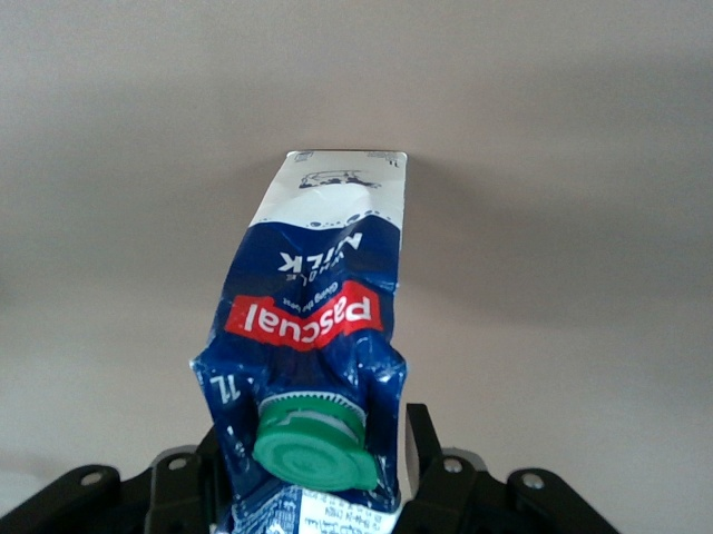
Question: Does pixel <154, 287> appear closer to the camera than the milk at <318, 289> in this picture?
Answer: No.

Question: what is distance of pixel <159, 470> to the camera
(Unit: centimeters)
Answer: 11.2 centimeters.

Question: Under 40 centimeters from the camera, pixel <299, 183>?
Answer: Yes.

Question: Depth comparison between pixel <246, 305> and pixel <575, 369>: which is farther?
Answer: Pixel <575, 369>.

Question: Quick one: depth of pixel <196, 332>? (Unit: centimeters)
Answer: 37.6 centimeters.

